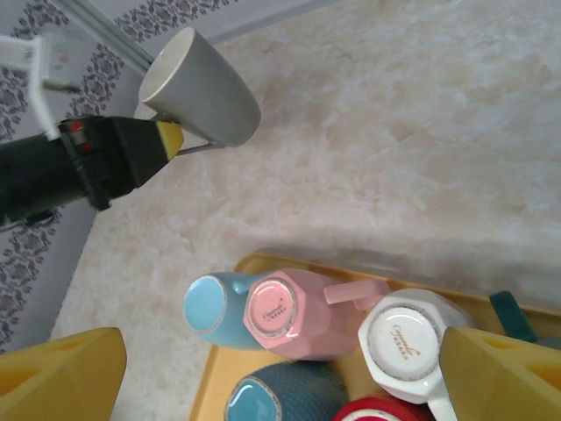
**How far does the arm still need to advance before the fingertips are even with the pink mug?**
137 millimeters

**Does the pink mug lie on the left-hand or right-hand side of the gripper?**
right

